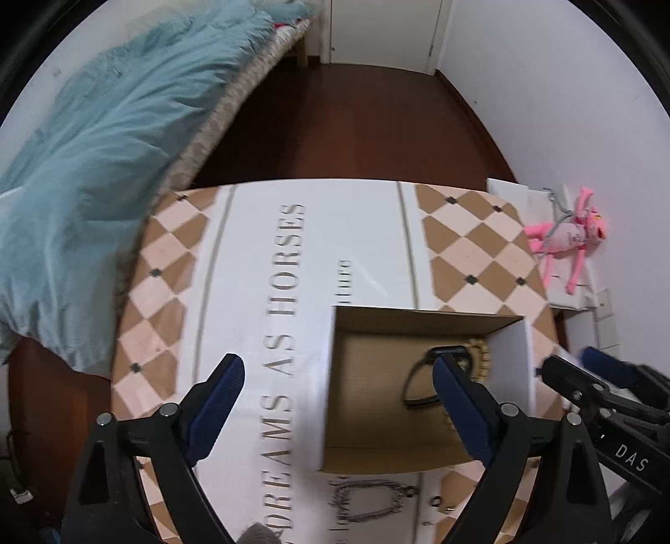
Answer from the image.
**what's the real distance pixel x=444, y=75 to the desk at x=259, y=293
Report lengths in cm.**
214.5 centimetres.

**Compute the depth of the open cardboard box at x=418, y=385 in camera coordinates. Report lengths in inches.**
8.8 inches.

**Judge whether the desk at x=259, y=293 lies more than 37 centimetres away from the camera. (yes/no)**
No.

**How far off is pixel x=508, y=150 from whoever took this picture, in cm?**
89.0 centimetres.

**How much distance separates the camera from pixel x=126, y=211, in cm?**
24.7 centimetres.

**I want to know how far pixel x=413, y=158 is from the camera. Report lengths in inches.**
39.2 inches.

